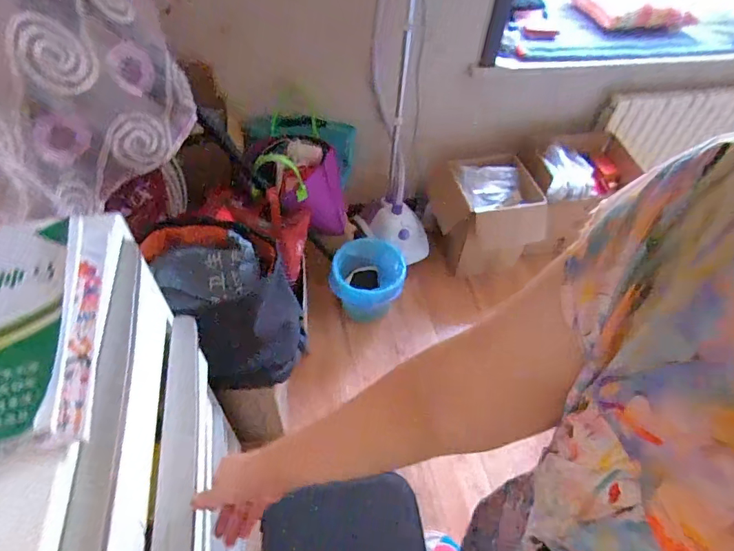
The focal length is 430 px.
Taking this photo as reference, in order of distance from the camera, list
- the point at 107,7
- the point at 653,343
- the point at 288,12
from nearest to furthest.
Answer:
the point at 653,343 < the point at 107,7 < the point at 288,12

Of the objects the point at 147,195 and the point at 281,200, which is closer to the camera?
the point at 147,195

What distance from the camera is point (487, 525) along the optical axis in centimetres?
79.1

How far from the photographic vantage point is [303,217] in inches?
54.57

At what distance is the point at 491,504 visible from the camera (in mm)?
798

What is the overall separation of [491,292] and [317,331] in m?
0.807

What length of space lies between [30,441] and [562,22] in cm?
199.7

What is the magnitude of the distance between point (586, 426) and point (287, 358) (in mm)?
852

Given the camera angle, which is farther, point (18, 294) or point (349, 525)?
point (349, 525)

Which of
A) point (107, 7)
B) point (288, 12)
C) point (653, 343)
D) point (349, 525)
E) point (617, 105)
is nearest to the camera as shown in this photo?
point (653, 343)

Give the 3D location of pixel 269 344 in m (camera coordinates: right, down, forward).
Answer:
(-0.232, 0.163, 1.024)

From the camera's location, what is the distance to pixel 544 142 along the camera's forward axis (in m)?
1.770

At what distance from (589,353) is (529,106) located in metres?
1.642

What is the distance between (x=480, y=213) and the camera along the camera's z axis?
1.581m

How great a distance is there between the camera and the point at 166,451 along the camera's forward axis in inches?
31.20

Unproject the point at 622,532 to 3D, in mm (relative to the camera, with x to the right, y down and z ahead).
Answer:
(143, 143, 240)

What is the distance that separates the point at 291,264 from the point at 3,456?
3.667 ft

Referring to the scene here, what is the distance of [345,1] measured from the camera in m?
1.159

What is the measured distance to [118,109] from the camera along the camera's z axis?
68.7 cm

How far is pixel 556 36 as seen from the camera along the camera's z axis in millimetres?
1547

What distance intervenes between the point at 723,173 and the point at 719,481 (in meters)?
0.143

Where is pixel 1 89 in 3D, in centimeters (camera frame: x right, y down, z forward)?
(-44.5, -22.6, 52.3)

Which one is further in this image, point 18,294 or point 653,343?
point 18,294
